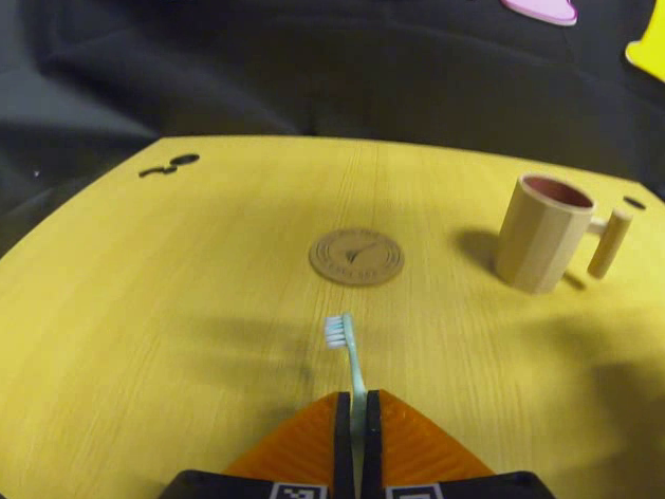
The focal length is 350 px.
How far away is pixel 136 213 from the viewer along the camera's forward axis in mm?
390

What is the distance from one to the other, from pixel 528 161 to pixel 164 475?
75.6 cm

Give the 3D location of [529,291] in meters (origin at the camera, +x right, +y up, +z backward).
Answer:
(0.189, -0.046, -0.285)

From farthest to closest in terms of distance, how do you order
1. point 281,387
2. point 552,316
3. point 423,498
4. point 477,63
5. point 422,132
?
1. point 422,132
2. point 477,63
3. point 552,316
4. point 281,387
5. point 423,498

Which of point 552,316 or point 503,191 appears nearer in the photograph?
point 552,316

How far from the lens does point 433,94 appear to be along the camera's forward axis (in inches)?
20.07

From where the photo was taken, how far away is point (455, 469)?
2.98 inches

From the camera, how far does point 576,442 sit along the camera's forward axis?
152 millimetres

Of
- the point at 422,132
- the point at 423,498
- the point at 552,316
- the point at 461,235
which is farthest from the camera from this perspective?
the point at 422,132

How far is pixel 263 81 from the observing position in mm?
530

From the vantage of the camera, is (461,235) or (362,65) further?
(362,65)

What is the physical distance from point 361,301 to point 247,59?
504 millimetres

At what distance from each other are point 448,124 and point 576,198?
1.203 ft

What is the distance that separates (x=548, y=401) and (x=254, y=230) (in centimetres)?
33.6

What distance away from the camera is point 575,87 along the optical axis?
1.396 ft

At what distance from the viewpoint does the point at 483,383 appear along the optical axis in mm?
207

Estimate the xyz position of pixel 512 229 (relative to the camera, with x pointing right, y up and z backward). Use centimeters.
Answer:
(16.1, 2.0, -27.3)

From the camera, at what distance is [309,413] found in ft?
0.395

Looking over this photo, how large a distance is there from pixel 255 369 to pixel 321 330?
0.206 ft

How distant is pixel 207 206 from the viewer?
408mm

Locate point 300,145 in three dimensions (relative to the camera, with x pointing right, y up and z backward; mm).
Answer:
(-61, 219, -600)

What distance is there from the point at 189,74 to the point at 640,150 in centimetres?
95.3
